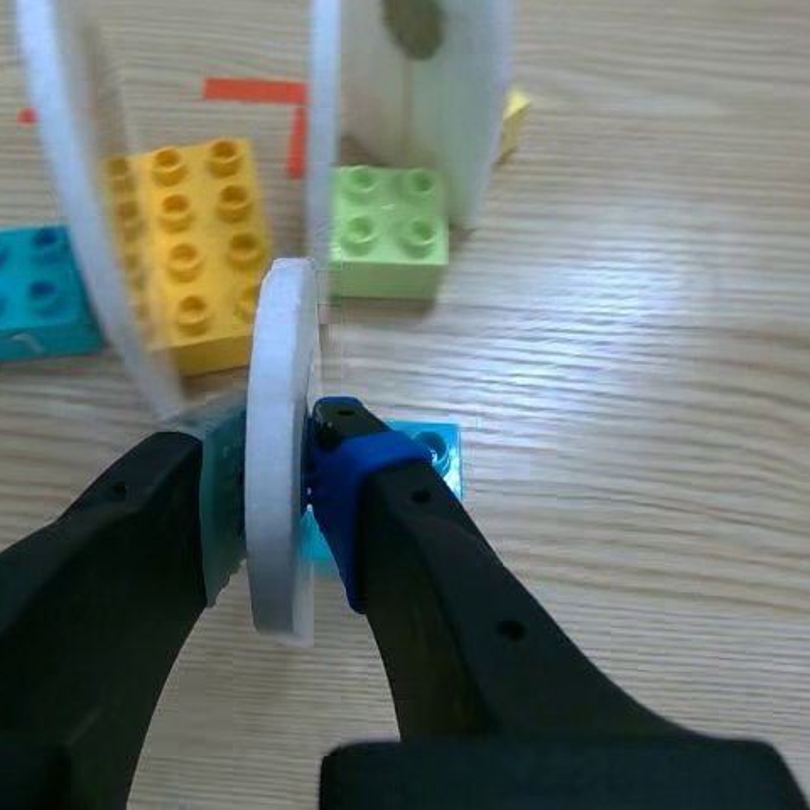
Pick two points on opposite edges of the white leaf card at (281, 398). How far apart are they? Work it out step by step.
Actual size ~ 6.0 cm
Endpoints: (277, 639), (284, 258)
Apparent size = sqrt((284 - 277)**2 + (639 - 258)**2) = 381 px
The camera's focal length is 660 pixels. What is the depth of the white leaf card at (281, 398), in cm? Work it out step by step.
Depth = focal length * actual size / apparent size = 660 * 6.0 / 381 = 10.4 cm
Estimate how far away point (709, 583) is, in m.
0.171
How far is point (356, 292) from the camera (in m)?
0.197
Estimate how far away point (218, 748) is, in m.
0.159
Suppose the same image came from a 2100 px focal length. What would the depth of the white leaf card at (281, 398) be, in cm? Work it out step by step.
Depth = focal length * actual size / apparent size = 2100 * 6.0 / 381 = 33.1 cm
